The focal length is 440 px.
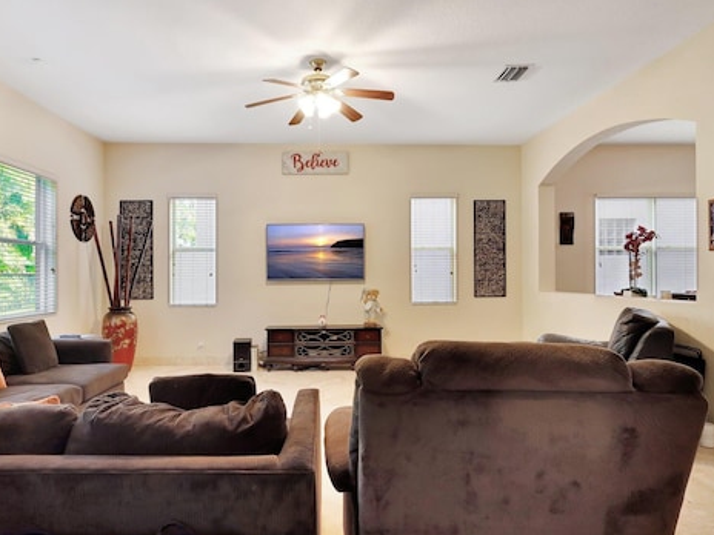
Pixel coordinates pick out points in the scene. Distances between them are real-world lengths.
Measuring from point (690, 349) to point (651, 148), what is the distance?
12.6 ft

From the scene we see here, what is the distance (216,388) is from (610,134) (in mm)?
4406

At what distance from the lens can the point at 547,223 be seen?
553 cm

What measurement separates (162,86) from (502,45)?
286 cm

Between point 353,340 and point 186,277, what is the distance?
2.31 metres

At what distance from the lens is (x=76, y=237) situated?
15.9 feet

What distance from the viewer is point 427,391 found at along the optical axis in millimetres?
1272

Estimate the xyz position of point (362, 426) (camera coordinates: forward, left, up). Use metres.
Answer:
(1.27, -0.01, -0.47)

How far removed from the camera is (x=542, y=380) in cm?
127

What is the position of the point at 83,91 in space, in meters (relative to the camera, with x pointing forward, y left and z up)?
(3.98, 2.52, 1.62)

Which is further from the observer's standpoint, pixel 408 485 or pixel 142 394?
pixel 142 394

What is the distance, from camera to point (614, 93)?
422 centimetres

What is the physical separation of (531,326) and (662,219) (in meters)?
2.28

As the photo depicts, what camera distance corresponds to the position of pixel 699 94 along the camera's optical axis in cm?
337

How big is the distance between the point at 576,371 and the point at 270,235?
15.7 ft

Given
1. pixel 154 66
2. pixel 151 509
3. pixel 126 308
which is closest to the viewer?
pixel 151 509

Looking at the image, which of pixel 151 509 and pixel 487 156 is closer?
pixel 151 509

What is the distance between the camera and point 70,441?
50.4 inches

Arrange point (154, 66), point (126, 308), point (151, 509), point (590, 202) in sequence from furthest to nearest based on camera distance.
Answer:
point (590, 202) > point (126, 308) > point (154, 66) > point (151, 509)

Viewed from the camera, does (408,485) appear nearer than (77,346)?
Yes

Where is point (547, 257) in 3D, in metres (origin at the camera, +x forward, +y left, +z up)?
(5.55, -2.31, 0.11)

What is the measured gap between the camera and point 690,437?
129cm

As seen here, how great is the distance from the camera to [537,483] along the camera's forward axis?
4.26 ft
